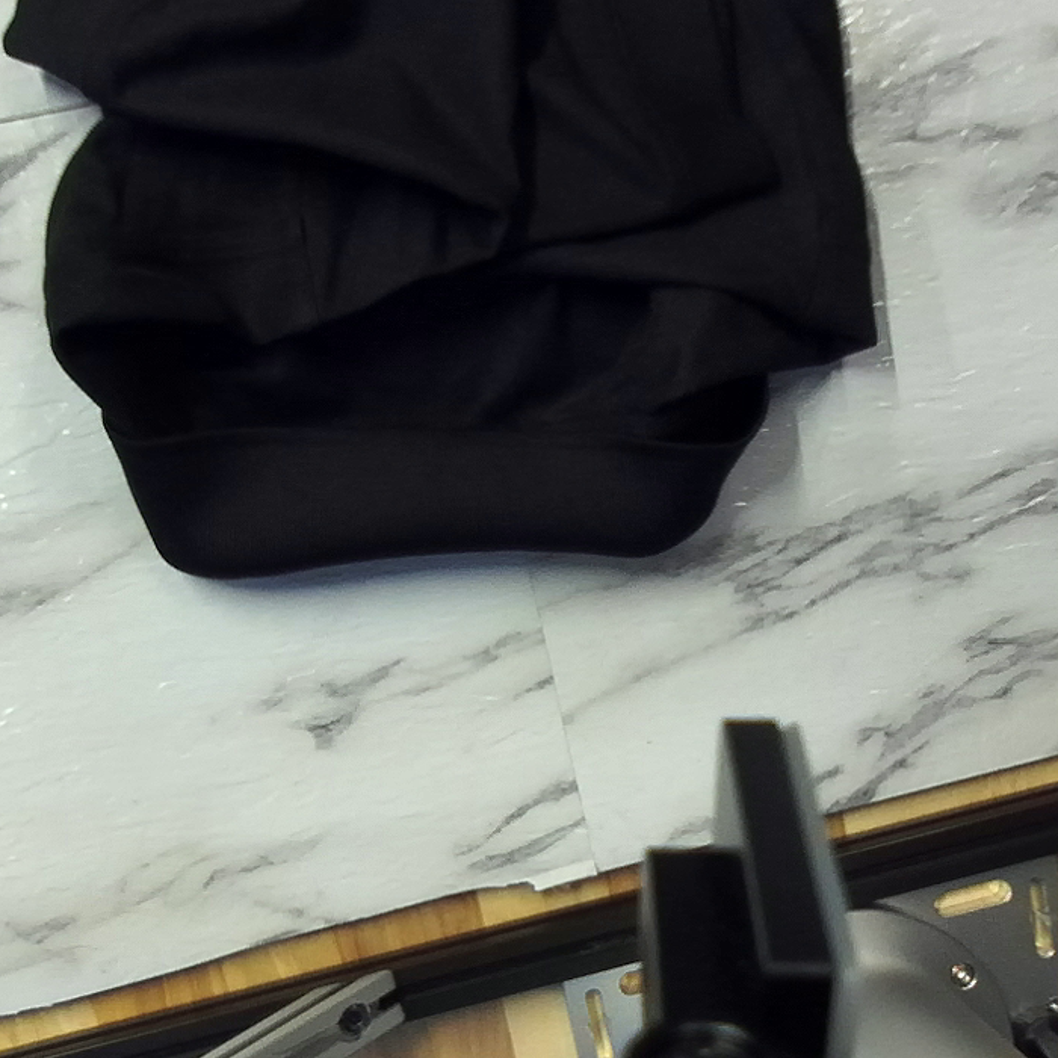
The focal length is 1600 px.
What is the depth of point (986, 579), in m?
0.556
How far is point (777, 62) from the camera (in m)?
0.497
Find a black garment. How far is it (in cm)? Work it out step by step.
Pixel: (458, 207)
Opposite edges: (48, 261), (863, 216)
Apparent size = sqrt((863 - 48)^2 + (261 - 216)^2) = 816 px
Real size: about 25.1 cm
Distance = focal length * real size / apparent size = 1600 * 25.1 / 816 = 49.2 cm
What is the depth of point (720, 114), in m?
0.495
